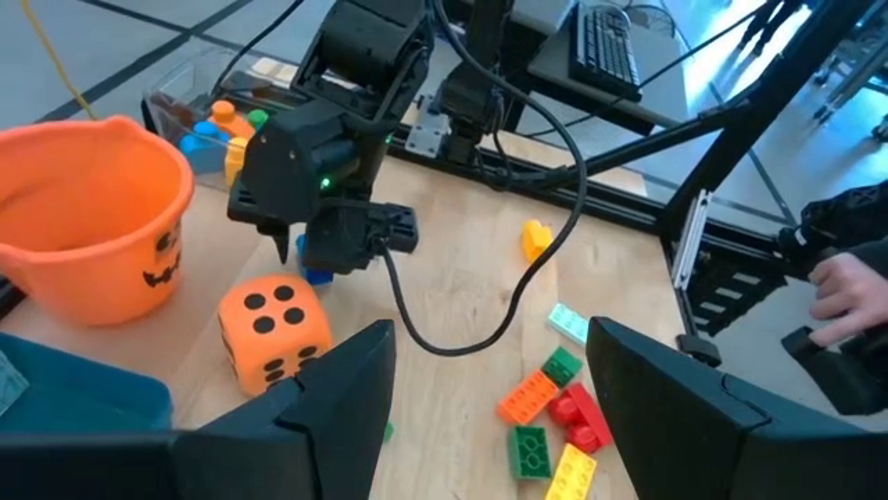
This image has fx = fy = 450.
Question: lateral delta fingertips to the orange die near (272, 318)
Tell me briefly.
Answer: Around 6 in to the left.

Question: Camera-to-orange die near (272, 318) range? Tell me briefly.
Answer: The camera is 15 in from the orange die near (272, 318).

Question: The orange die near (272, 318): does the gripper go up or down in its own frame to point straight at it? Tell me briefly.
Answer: Move down.

